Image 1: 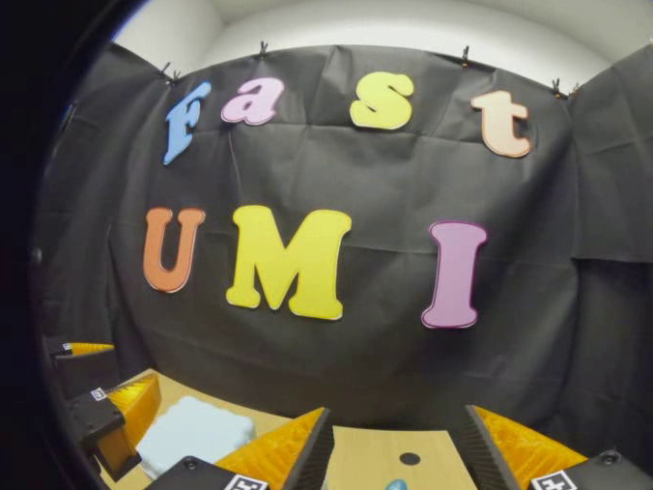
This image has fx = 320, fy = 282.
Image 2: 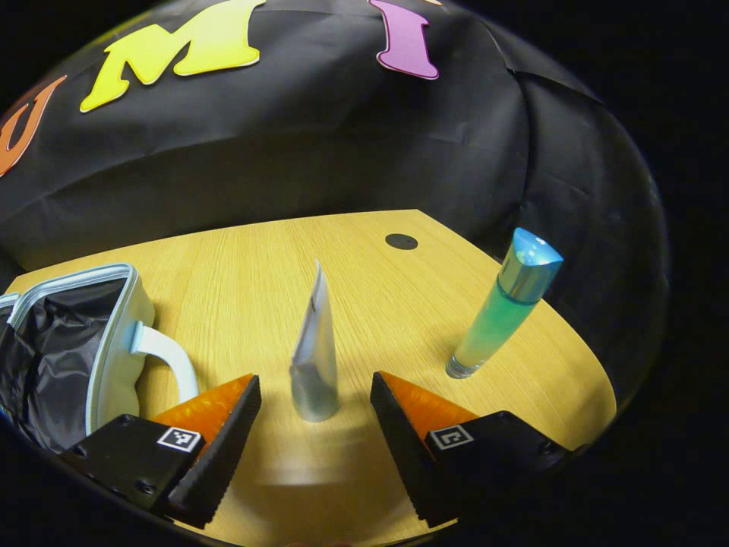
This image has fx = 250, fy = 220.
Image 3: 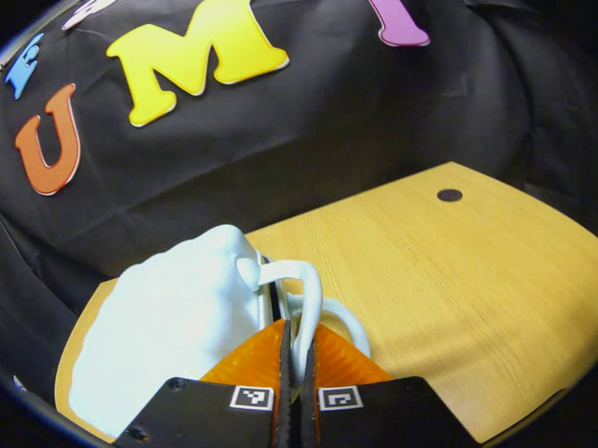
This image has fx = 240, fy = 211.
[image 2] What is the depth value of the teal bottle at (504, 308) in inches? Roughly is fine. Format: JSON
{"value_in": 5}
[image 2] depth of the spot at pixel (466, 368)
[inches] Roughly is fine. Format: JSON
{"value_in": 7}
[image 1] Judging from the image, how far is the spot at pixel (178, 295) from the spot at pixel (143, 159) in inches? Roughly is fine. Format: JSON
{"value_in": 24}
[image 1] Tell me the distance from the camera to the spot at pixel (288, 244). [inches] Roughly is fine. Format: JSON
{"value_in": 34}
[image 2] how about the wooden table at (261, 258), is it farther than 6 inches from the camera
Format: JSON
{"value": true}
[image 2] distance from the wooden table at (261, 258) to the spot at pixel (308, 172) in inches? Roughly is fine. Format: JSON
{"value_in": 8}
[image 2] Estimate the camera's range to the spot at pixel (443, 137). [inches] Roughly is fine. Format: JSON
{"value_in": 16}
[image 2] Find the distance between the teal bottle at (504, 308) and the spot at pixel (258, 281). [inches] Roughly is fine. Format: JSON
{"value_in": 10}
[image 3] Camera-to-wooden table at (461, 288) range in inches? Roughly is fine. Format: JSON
{"value_in": 9}
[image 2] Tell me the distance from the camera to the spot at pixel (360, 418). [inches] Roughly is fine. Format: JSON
{"value_in": 6}
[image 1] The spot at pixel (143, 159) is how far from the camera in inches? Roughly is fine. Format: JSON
{"value_in": 40}
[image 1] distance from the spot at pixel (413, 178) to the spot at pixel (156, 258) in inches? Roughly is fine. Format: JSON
{"value_in": 33}
